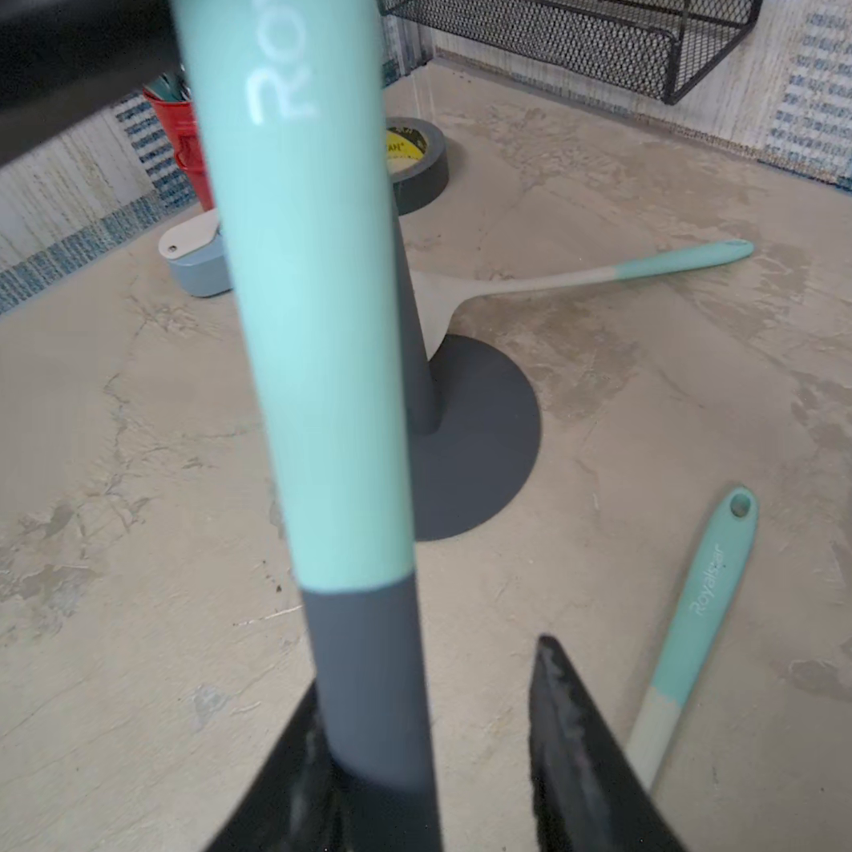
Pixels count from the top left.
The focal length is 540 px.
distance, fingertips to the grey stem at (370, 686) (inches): 1.5
